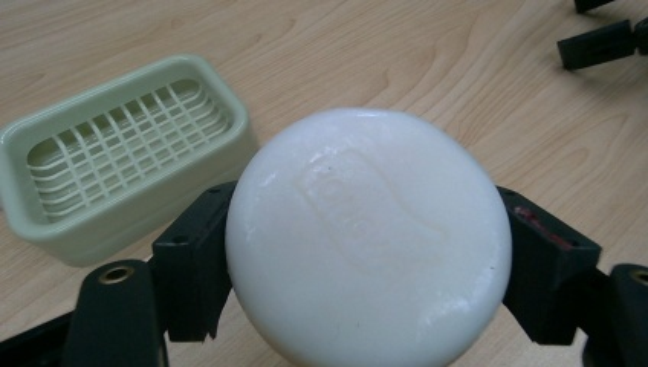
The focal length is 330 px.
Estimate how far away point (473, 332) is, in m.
0.06
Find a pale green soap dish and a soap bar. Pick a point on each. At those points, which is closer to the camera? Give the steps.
Pale green soap dish: pixel (115, 156), depth ≈ 18.7 cm
Soap bar: pixel (370, 233), depth ≈ 6.7 cm
Depths: 6.7 < 18.7
Closer: soap bar
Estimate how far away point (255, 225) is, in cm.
7.0
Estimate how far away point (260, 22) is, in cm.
27.6
